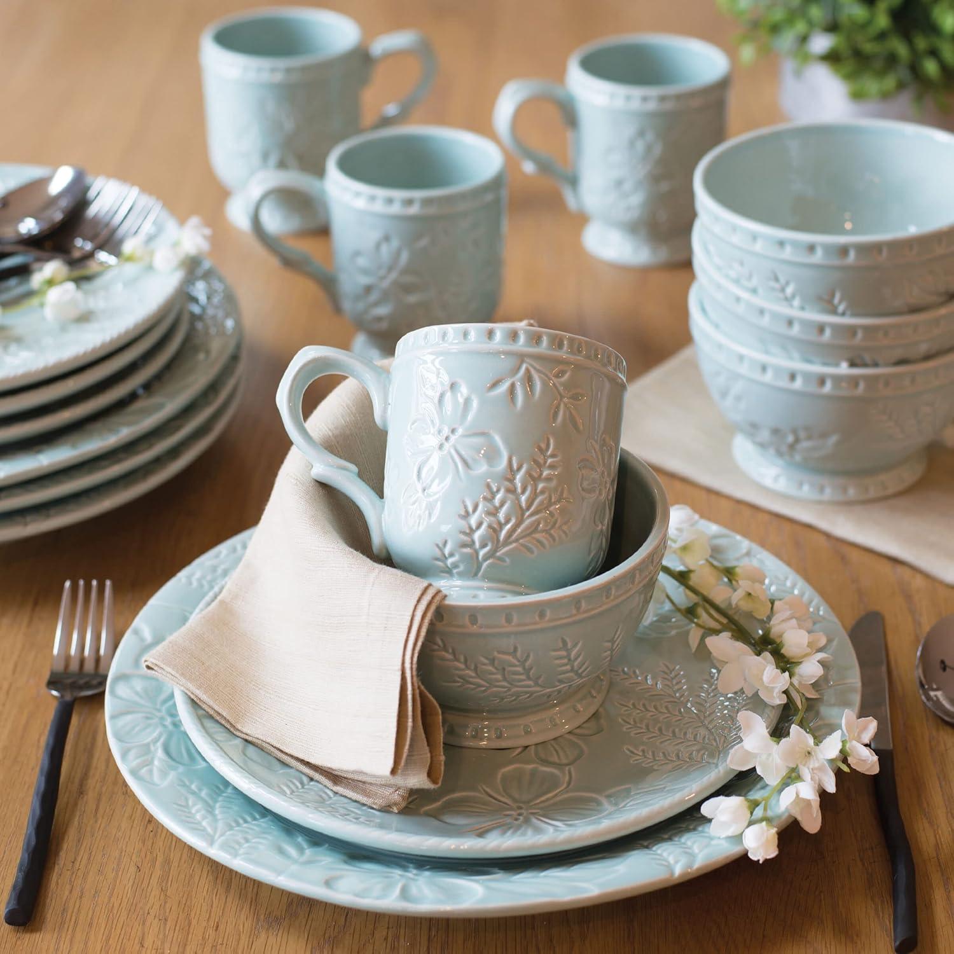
<question>From the camera, how far is the pale blue cereal bowl located at (547, 636)?</question>
<answer>Approximately 66.2 cm</answer>
<question>Which one is farther, camera-wise: the light blue ceramic mug located at (481, 453) or the surface at (855, 406)?</question>
<answer>The surface at (855, 406)</answer>
<question>What's the distance to the white flower sprig located at (766, 675) from the camera position?</question>
<answer>Approximately 69.3 cm</answer>
<question>Tell me the distance between the camera and the surface at (408, 505).</question>
<answer>Approximately 69.2 cm</answer>
